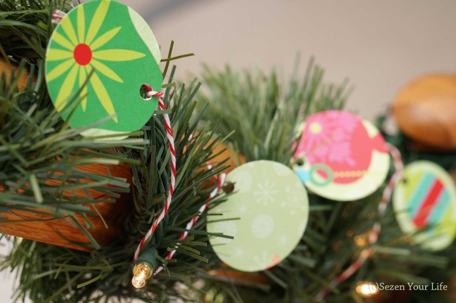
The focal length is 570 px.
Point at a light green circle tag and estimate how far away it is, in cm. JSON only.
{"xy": [259, 216], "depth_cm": 25.2}
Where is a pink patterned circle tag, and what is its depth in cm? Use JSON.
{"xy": [341, 156], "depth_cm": 30.3}
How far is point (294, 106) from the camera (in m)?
0.317
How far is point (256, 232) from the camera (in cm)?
25.1
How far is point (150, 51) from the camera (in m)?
0.209
